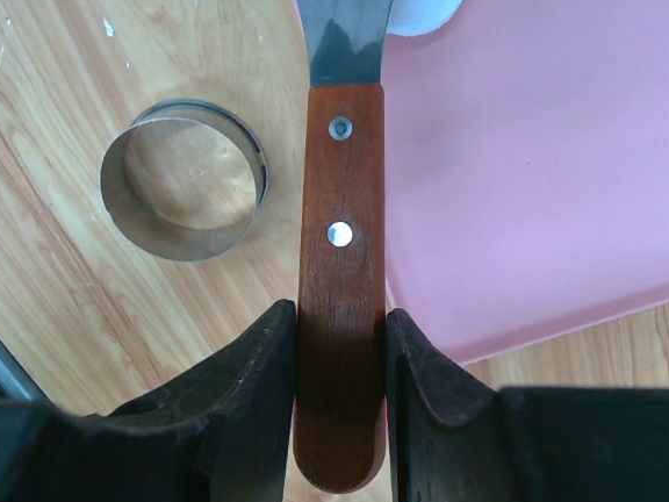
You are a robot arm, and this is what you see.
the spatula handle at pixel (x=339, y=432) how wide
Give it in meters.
Somewhere near 0.024 m.

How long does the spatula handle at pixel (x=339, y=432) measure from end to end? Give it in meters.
It comes to about 0.118 m.

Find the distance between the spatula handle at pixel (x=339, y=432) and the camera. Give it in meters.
The camera is 0.130 m from the spatula handle at pixel (x=339, y=432).

